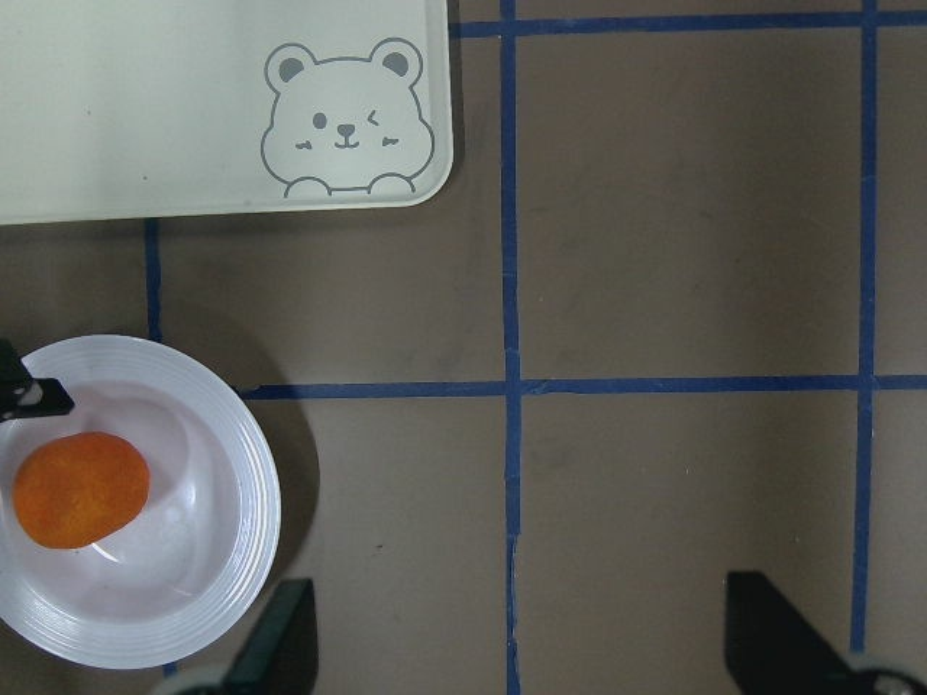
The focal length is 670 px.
In a straight line, how far is the orange near <81, 485> from the fingertips?
around 34 centimetres
Camera-to-white round plate near <136, 600> range?
around 46 centimetres
alignment move for the white round plate near <136, 600>?
left: 24 centimetres, down: 15 centimetres
